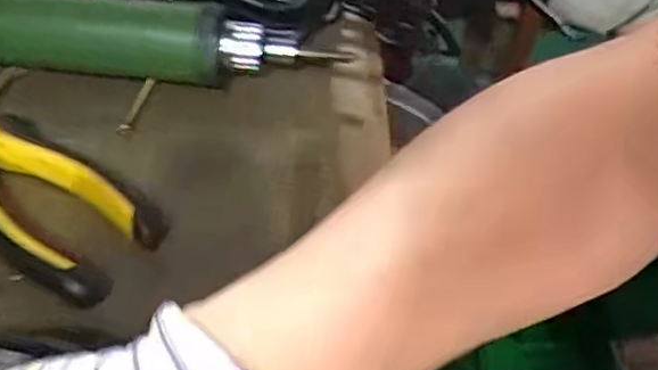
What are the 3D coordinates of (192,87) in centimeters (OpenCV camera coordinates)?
(-7.1, -5.1, 36.8)

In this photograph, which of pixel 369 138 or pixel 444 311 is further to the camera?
pixel 369 138

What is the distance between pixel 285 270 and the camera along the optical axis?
21.2cm

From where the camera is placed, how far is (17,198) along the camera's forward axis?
0.321 meters

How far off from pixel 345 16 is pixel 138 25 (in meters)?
0.125

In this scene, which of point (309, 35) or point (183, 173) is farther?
point (309, 35)

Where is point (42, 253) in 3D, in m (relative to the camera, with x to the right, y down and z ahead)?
(-0.113, 0.027, 0.279)

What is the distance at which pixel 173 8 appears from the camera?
355 millimetres

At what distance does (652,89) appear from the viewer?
0.262 m

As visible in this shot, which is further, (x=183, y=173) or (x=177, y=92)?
(x=177, y=92)

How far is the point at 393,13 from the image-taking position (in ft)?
1.395

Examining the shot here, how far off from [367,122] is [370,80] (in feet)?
0.104

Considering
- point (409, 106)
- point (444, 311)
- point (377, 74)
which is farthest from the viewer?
point (409, 106)

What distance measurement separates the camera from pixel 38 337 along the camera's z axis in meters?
0.280

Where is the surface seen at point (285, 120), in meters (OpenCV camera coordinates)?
(-0.022, -0.033, 0.362)

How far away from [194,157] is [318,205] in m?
0.066

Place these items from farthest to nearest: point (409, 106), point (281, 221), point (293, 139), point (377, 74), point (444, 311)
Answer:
point (409, 106) → point (377, 74) → point (293, 139) → point (281, 221) → point (444, 311)

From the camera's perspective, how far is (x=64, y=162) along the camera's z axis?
31.1 cm

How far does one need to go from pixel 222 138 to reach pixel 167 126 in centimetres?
2.9

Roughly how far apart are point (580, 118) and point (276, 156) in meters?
0.145

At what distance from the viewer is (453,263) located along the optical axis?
0.691 ft

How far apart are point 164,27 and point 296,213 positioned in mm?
116

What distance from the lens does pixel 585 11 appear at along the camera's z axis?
1828 millimetres
